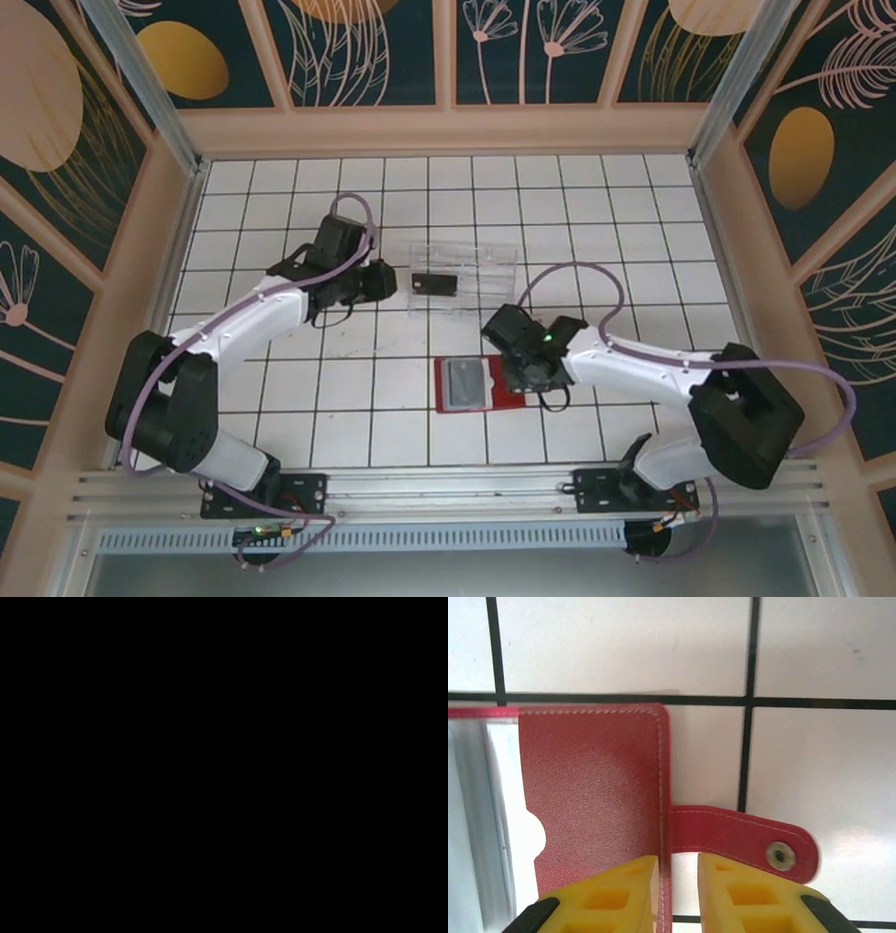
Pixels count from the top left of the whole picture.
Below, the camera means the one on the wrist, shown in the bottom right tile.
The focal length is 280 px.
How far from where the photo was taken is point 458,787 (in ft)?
0.364

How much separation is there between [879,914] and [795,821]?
0.062 meters

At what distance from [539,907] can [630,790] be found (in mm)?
54

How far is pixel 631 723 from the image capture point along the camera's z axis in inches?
4.09

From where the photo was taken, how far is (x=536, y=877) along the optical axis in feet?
0.396

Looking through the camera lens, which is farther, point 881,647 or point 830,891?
point 830,891

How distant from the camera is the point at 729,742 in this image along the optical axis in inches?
4.42

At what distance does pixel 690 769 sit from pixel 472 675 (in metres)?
0.095

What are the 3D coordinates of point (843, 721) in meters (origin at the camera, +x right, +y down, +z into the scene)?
(0.069, -0.018, 0.110)

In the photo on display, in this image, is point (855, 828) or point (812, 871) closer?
point (812, 871)

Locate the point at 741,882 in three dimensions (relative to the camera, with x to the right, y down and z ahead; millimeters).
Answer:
(18, 29, 70)

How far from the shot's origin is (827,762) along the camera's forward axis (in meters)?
0.113

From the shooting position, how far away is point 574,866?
0.384 ft

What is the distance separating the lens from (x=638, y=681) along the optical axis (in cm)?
10.8

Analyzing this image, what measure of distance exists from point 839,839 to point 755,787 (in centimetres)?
4.4

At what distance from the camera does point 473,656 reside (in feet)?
0.354

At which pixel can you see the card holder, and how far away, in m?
(595, 800), 0.110 m
